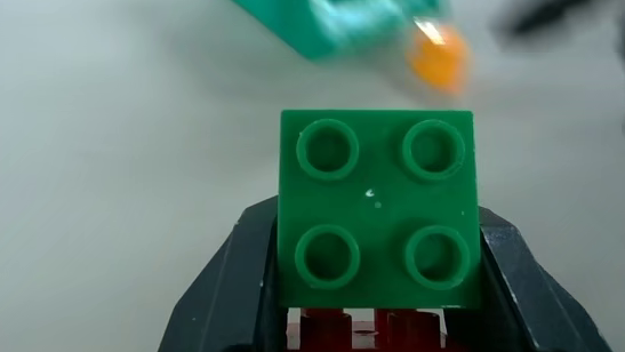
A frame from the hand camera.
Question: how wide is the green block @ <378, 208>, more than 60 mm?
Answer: no

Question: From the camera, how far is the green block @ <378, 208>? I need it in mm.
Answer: Close to 73 mm.

